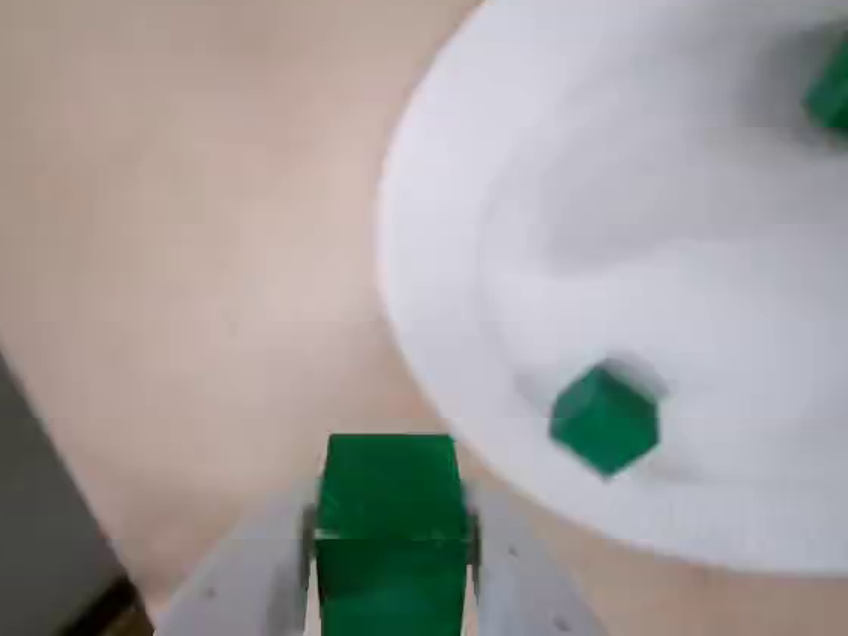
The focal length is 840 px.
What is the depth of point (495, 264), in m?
0.26
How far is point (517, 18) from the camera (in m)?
0.20
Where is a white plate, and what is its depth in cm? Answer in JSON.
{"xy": [614, 185], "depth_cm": 22.8}
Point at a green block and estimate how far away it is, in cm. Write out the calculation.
Pixel: (603, 417)
Endpoints: (580, 456), (632, 386)
Size in pixels = sqrt((632 - 580)^2 + (456 - 386)^2) = 87 px
True size: about 2.6 cm
Depth = focal length * true size / size in pixels = 840 * 2.6 / 87 = 25.1 cm
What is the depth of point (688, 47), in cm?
19.4
